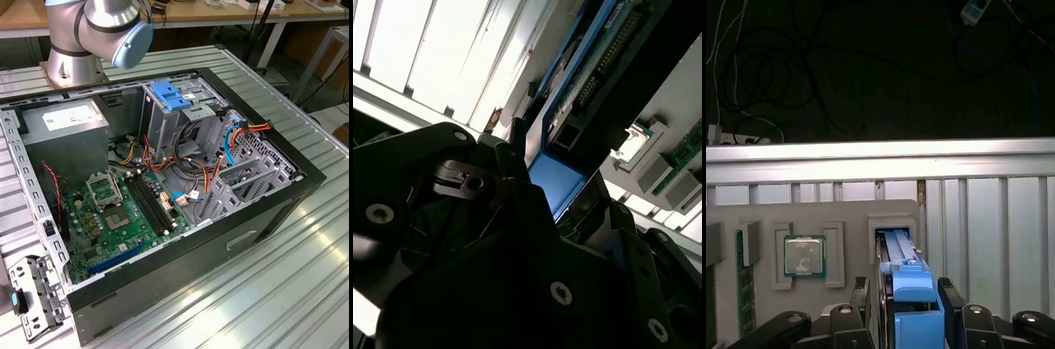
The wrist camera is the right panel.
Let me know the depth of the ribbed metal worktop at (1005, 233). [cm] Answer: 27.4
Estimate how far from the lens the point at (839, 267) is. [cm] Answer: 25.5
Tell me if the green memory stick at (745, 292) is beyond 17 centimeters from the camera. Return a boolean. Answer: True
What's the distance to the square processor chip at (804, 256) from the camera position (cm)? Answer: 25.2
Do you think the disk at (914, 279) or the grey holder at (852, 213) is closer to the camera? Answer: disk
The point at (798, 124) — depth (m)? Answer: 1.106
